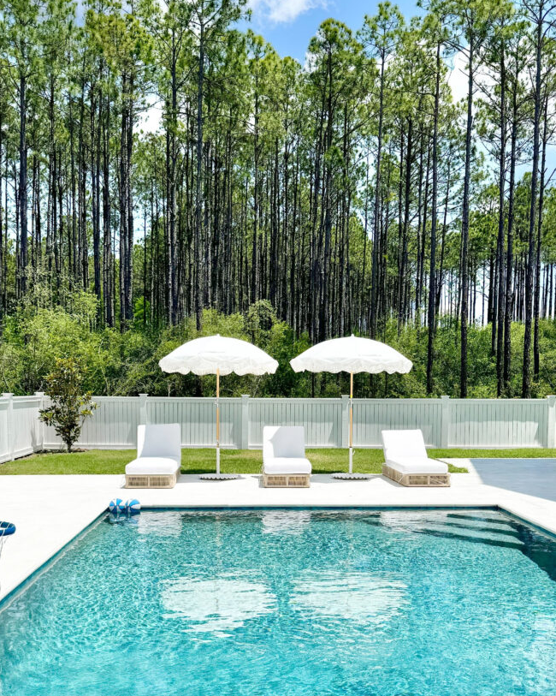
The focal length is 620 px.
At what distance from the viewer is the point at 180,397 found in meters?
13.7

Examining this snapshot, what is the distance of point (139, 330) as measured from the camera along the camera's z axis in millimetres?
20140

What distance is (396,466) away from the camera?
10.3 meters

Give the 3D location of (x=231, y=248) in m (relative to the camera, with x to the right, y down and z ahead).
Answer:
(-1.86, -3.96, 24.72)

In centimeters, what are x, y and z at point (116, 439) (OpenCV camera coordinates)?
(-353, 199, 1374)

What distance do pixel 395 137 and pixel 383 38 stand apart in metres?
5.45

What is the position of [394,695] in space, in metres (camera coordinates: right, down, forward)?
(0.69, 2.05, 3.77)

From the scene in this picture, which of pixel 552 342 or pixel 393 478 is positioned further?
pixel 552 342

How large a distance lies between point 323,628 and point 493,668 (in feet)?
4.04

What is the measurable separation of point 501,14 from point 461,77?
15.7 feet

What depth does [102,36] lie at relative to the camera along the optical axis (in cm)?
1952

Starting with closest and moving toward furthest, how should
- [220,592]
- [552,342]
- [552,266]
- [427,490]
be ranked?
[220,592], [427,490], [552,342], [552,266]

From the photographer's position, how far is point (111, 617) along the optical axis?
16.3 ft

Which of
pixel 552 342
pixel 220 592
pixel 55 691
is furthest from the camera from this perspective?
pixel 552 342

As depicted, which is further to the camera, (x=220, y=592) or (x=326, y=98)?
(x=326, y=98)

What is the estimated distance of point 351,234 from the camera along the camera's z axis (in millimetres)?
33933

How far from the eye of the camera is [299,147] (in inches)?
931

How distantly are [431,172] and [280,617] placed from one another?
2352cm

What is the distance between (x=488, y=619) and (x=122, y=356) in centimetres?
1419

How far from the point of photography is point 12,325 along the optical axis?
17.4 m

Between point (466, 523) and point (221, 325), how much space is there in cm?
1136

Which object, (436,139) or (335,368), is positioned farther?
(436,139)

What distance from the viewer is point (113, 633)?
466 centimetres
